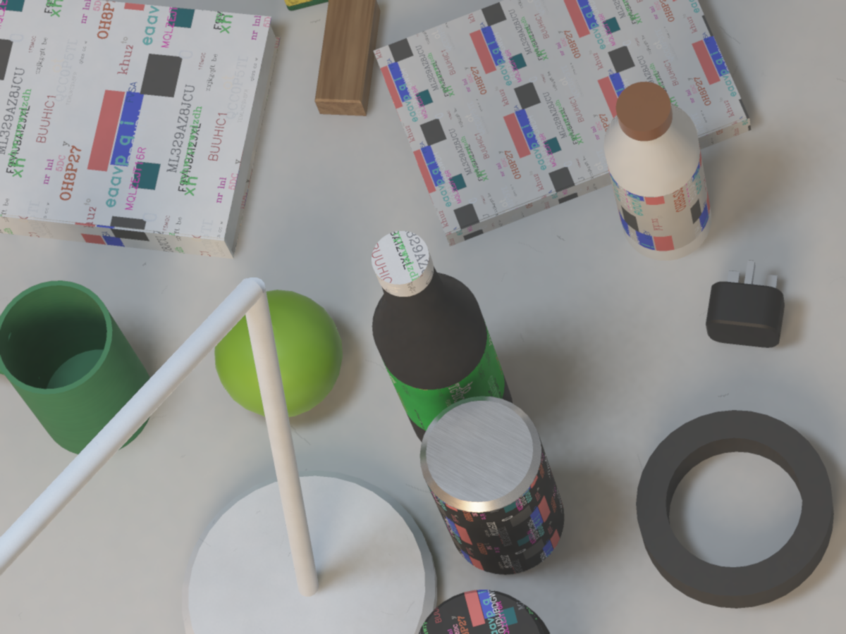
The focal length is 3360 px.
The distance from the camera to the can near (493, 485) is 5.9ft.
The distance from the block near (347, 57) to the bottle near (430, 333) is 1.0ft.
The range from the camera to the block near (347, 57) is 6.6ft.
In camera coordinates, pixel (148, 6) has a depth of 6.7ft.
